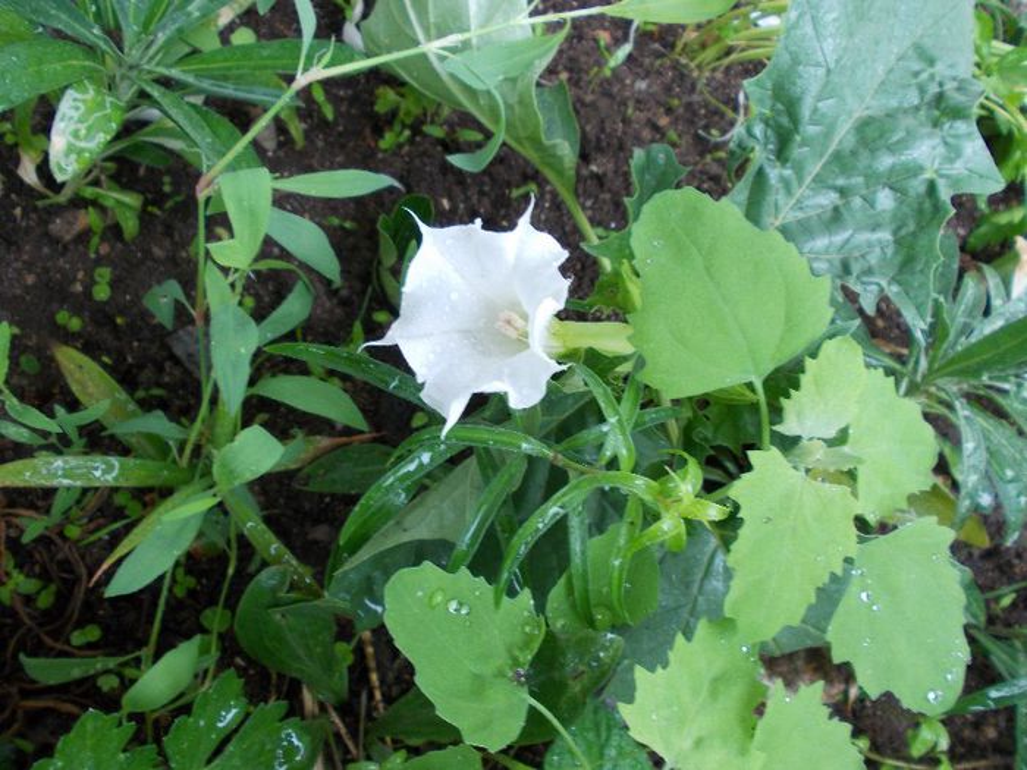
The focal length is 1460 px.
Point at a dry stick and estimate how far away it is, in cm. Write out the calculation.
Location: (373, 672)
Edges: (366, 631), (379, 716)
Size in pixels = sqrt((379 - 366)^2 + (716 - 631)^2) = 86 px
Actual size ≈ 3.0 cm
Distance from the camera = focal length * actual size / size in pixels = 1460 * 3.0 / 86 = 50.9 cm
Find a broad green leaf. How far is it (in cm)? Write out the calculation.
Location: (718, 297)
Edges: (644, 207), (776, 367)
Size in pixels = sqrt((776 - 644)^2 + (367 - 207)^2) = 207 px
Actual size ≈ 5.6 cm
Distance from the camera = focal length * actual size / size in pixels = 1460 * 5.6 / 207 = 39.5 cm
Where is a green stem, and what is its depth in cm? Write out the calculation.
Location: (763, 415)
Edges: (759, 380), (766, 448)
Size in pixels = sqrt((766 - 759)^2 + (448 - 380)^2) = 68 px
Actual size ≈ 1.9 cm
Distance from the camera = focal length * actual size / size in pixels = 1460 * 1.9 / 68 = 40.8 cm
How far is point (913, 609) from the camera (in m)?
0.406
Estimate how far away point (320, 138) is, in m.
0.534
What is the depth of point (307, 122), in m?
0.533
